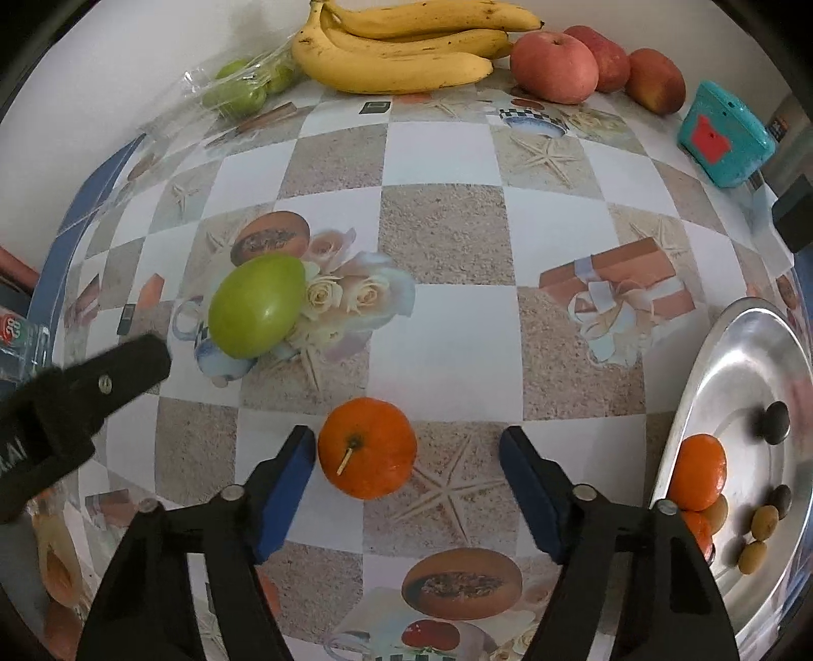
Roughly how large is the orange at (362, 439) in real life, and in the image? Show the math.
Actual size ≈ 3.6 cm
Endpoints: (345, 402), (388, 494)
Size in the image = √((388 - 345)² + (494 - 402)²) = 102 px
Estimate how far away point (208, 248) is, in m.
0.166
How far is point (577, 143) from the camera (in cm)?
15.7
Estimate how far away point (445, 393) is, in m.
0.130
